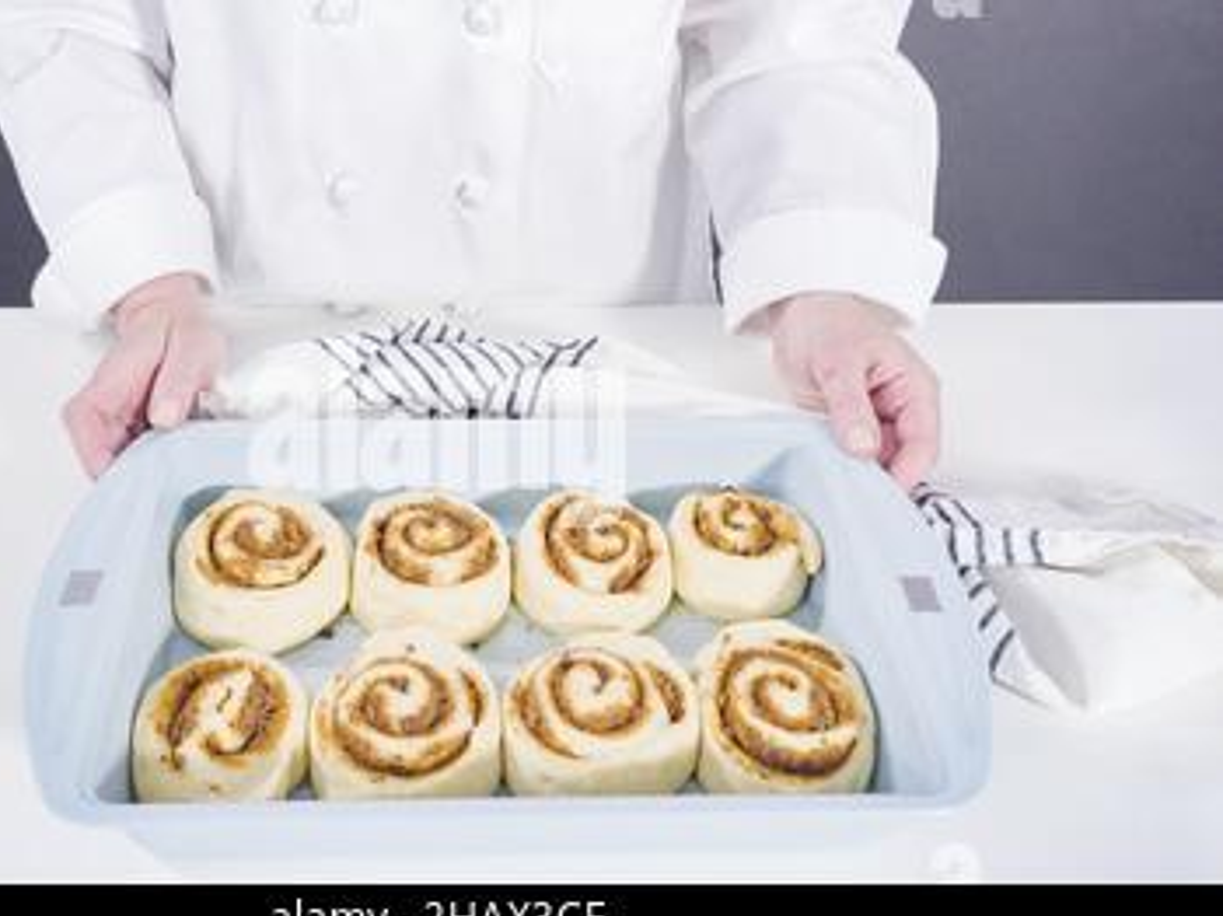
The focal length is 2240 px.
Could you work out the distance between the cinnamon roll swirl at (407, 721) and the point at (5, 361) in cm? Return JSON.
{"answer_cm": 35.0}

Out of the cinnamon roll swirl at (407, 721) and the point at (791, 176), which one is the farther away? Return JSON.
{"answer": "point at (791, 176)"}

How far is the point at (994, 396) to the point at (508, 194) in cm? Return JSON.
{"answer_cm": 26.8}

